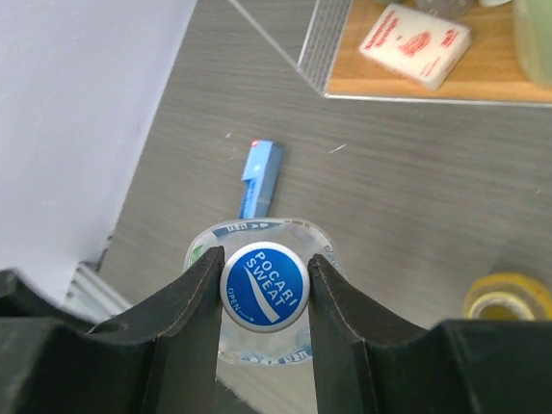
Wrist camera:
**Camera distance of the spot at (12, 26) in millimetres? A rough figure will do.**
602 millimeters

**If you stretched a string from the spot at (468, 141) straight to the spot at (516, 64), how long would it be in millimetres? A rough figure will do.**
89 millimeters

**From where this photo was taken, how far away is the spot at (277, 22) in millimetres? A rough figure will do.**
626 millimeters

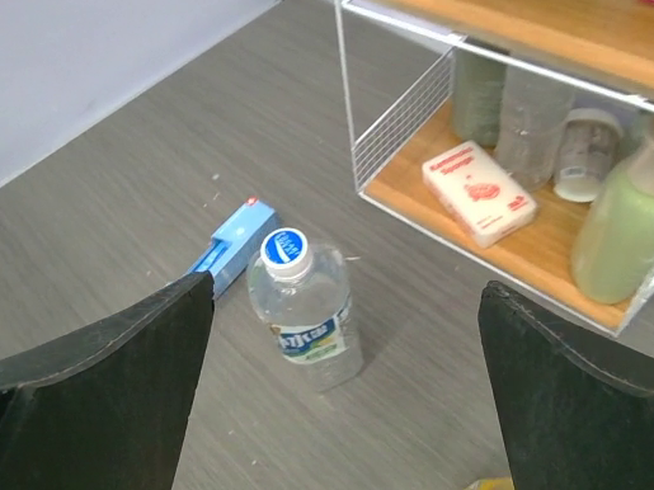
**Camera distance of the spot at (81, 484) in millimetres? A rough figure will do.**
83 millimeters

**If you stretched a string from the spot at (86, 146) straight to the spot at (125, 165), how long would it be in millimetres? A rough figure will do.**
77 millimeters

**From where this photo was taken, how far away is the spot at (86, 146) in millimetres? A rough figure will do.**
683 millimeters

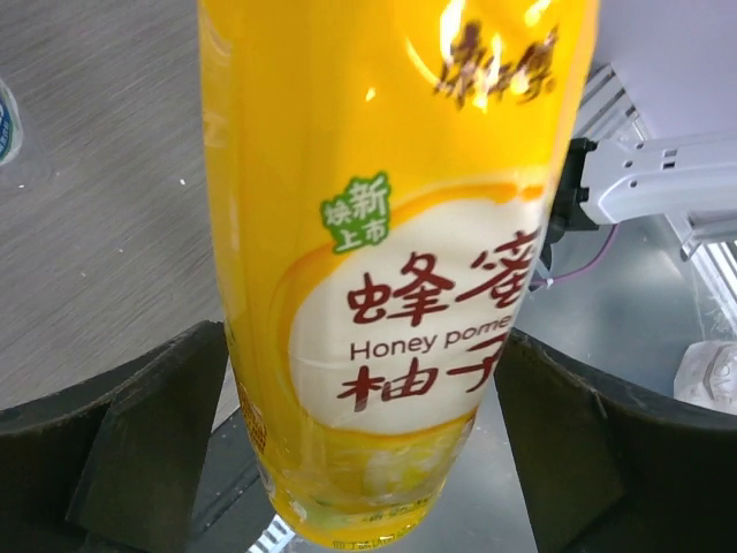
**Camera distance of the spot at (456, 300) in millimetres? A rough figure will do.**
66 millimeters

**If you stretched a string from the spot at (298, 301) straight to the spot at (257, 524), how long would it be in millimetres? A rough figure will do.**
429 millimeters

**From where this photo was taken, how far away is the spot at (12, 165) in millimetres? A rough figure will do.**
302 millimeters

